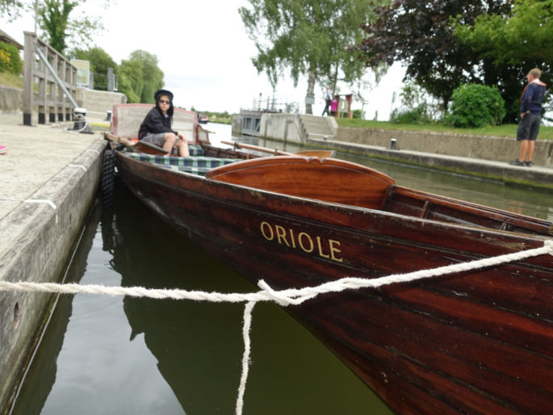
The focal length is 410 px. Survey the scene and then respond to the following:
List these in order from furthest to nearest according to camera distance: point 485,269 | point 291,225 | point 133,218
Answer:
point 133,218 > point 291,225 > point 485,269

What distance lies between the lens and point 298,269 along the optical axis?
204 centimetres

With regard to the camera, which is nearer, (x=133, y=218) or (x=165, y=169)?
(x=165, y=169)

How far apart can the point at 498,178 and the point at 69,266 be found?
8638mm

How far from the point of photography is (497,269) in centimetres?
134

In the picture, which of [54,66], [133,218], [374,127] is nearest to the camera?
[133,218]

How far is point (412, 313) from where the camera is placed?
1575 millimetres

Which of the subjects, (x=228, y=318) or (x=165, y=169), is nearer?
(x=228, y=318)

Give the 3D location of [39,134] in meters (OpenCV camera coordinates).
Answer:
(-3.51, -1.08, 6.24)

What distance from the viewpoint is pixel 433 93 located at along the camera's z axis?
55.3 feet

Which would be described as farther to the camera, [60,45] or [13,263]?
[60,45]

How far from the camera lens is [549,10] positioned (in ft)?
39.0

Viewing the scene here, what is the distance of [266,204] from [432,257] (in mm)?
863

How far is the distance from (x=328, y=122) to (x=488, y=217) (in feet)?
62.5

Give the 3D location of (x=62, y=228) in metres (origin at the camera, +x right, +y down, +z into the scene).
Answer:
(-1.34, 0.13, 2.64)

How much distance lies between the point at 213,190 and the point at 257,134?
27.6 metres

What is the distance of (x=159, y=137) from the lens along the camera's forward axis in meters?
5.18

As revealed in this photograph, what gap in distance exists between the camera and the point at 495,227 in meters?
2.24

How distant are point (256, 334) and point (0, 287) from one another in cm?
154

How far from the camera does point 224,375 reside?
2065mm

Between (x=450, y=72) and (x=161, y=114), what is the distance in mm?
13981

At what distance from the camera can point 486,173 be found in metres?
9.17

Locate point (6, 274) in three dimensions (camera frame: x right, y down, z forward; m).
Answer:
(-0.84, 0.21, 1.32)
